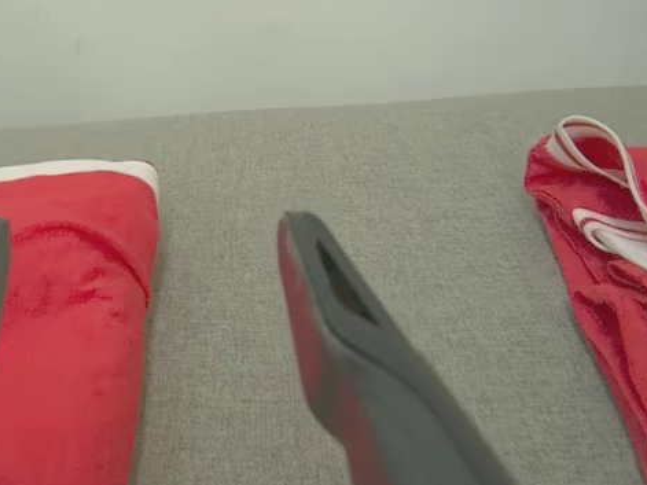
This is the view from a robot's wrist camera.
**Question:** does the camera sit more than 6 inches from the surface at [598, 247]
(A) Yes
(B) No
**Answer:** A

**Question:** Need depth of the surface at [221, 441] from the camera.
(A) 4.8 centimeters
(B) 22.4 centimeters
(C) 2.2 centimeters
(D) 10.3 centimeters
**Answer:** B

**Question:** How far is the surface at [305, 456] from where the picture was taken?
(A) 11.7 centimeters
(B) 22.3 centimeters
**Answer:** B

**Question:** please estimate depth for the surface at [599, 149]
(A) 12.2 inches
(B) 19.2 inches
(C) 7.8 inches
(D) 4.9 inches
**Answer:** A

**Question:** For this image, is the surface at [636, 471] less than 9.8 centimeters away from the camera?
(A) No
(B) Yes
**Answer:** A

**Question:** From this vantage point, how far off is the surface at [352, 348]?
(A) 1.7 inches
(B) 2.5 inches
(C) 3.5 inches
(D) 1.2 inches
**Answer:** C

